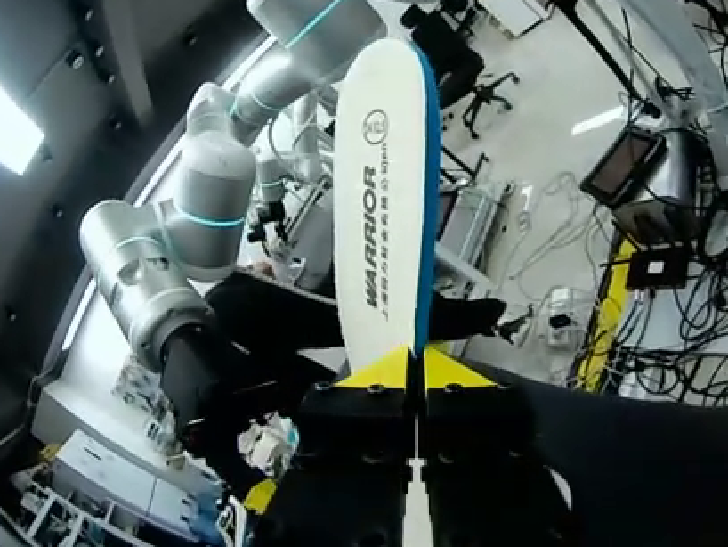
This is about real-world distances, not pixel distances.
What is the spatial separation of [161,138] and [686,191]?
16.591ft

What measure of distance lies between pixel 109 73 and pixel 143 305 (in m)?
3.85

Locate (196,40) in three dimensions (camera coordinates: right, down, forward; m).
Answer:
(-2.428, -3.010, 4.047)

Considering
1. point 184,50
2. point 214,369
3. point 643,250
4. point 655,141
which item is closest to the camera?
point 214,369

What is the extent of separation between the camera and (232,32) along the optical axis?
13.978 ft

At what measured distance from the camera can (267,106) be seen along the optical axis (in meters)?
0.49

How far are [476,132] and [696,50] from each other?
260.9 cm

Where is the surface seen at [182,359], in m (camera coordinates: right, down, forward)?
(-0.159, 0.079, 0.297)

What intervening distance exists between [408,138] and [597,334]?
120.9 centimetres

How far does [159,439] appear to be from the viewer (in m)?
3.93

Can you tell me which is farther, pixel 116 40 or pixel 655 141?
pixel 116 40

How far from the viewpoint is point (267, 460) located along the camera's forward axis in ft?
4.43

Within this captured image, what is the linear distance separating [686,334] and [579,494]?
2.644 feet

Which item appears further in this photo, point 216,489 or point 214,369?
point 216,489

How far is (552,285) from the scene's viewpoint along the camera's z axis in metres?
1.40

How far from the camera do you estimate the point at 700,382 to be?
0.63m

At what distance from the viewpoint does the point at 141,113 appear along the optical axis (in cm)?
364.0

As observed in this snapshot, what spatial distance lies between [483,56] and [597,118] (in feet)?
9.96

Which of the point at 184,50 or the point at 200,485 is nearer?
the point at 200,485

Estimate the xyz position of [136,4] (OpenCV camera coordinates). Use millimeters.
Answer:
(-2393, -2433, 2475)

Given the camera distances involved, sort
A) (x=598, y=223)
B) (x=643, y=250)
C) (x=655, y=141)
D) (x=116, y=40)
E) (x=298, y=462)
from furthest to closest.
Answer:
(x=116, y=40) > (x=598, y=223) > (x=643, y=250) > (x=655, y=141) > (x=298, y=462)

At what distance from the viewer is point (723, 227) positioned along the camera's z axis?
67.0cm

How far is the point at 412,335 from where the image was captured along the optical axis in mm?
119
